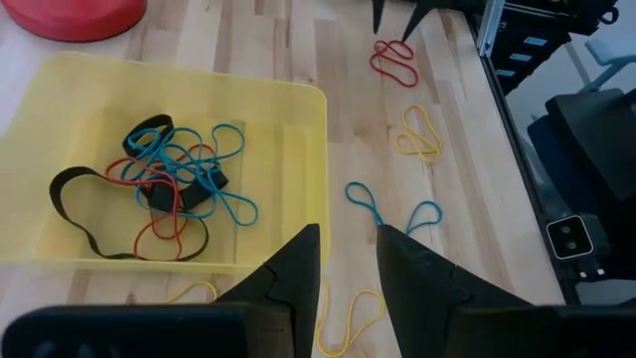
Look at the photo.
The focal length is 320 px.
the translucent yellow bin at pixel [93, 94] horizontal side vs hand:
left
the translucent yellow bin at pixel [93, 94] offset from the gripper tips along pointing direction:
23.7 cm
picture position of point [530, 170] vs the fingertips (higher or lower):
higher
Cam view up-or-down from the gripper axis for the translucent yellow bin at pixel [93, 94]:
up
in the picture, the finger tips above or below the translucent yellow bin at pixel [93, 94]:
below
